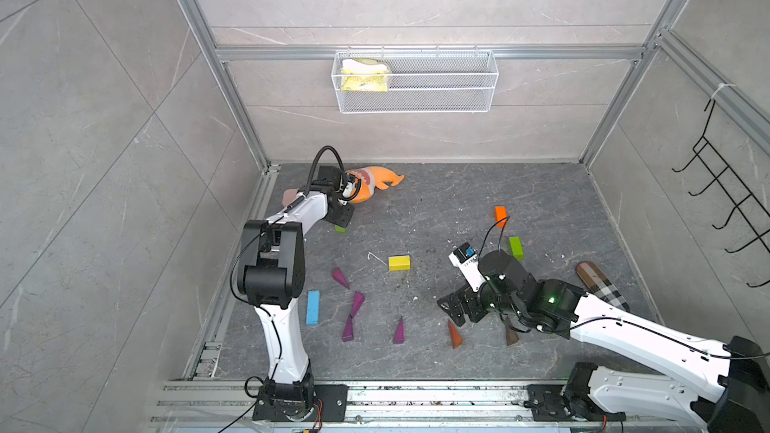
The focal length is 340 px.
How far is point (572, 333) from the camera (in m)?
0.529
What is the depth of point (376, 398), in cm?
76.9
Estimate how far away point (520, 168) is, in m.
1.223
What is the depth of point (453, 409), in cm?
74.8
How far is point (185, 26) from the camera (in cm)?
85.2
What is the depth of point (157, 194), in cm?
75.5
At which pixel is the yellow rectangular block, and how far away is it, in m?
(404, 263), 0.951 m
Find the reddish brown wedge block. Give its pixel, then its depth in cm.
(456, 339), 82.4 cm
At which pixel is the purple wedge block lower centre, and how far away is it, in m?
(399, 334), 0.832 m
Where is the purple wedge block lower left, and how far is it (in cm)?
(348, 335), 82.7 cm
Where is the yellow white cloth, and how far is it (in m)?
(358, 74), 0.884 m
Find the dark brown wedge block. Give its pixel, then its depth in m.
(512, 336), 0.820 m
